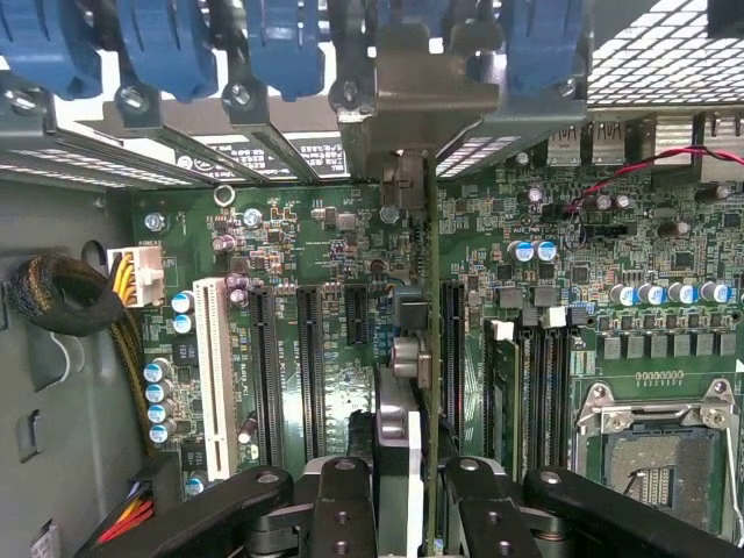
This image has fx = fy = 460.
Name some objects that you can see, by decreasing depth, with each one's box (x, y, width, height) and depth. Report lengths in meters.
- blue silver capacitor: [185, 472, 23, 26]; 0.200 m
- green computer motherboard: [134, 167, 610, 371]; 0.198 m
- black RAM module slot: [249, 287, 35, 180]; 0.198 m
- black RAM module slot: [296, 286, 30, 176]; 0.196 m
- black RAM module slot: [441, 281, 24, 160]; 0.195 m
- blue silver capacitor: [149, 419, 28, 25]; 0.195 m
- black RAM module slot: [344, 285, 25, 60]; 0.194 m
- blue silver capacitor: [148, 399, 26, 25]; 0.194 m
- blue silver capacitor: [143, 358, 29, 26]; 0.193 m
- blue silver capacitor: [145, 379, 28, 24]; 0.193 m
- blue silver capacitor: [173, 314, 20, 21]; 0.192 m
- white PCI slot: [193, 278, 45, 203]; 0.191 m
- blue silver capacitor: [507, 241, 28, 22]; 0.189 m
- blue silver capacitor: [532, 241, 25, 21]; 0.189 m
- white power connector: [107, 245, 57, 63]; 0.180 m
- blue plastic clip: [244, 0, 80, 101]; 0.074 m
- blue plastic clip: [0, 0, 102, 100]; 0.072 m
- blue plastic clip: [116, 0, 103, 102]; 0.071 m
- blue plastic clip: [499, 0, 85, 95]; 0.071 m

